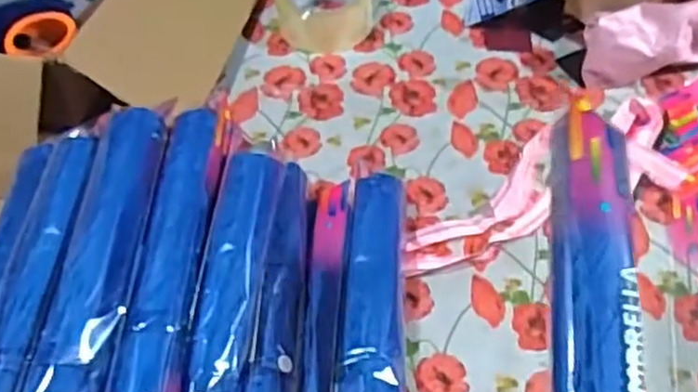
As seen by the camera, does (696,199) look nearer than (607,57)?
Yes

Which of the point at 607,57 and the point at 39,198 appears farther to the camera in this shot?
the point at 607,57

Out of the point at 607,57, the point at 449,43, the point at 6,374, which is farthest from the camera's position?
the point at 449,43

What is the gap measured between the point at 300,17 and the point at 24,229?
383 mm

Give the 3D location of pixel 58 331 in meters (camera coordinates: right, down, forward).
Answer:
(-0.185, 0.086, 0.453)

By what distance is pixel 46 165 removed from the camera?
54.6 cm

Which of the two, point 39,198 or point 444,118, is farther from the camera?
point 444,118

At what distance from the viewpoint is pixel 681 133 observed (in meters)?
0.662

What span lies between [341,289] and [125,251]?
166 millimetres

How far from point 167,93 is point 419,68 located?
10.38 inches

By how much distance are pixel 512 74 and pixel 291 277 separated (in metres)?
0.345

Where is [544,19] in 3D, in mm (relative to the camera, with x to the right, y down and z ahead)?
(220, -199, 762)

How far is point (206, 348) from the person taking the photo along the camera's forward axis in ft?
1.560

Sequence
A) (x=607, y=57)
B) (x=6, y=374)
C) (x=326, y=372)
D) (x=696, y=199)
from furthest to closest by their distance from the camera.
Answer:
(x=607, y=57) → (x=696, y=199) → (x=326, y=372) → (x=6, y=374)

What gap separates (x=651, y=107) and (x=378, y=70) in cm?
27.7

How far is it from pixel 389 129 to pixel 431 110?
50mm

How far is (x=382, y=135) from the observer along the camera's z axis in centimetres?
68.6

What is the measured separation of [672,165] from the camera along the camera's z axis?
0.630 meters

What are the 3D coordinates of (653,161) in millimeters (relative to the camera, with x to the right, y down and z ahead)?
(282, -32, 632)

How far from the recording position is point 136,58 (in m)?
0.657

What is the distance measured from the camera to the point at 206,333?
18.90 inches

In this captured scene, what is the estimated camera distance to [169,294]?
0.483m

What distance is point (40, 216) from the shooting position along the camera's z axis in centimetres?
51.7
